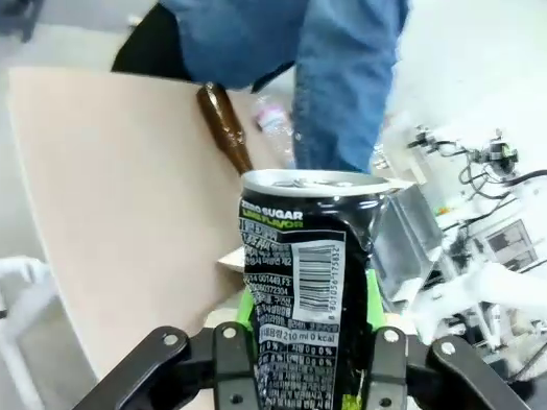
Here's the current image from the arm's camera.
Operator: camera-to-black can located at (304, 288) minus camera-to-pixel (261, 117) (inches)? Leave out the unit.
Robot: -29.7
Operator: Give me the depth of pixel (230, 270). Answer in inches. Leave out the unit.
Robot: 21.8
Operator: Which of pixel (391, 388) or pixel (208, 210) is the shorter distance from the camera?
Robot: pixel (391, 388)
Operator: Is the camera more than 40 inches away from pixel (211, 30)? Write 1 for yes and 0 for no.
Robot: 0
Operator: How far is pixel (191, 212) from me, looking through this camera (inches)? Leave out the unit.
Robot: 22.0
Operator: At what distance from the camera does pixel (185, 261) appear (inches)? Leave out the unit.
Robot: 19.8
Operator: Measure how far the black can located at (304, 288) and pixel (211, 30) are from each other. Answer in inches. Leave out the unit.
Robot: 27.7
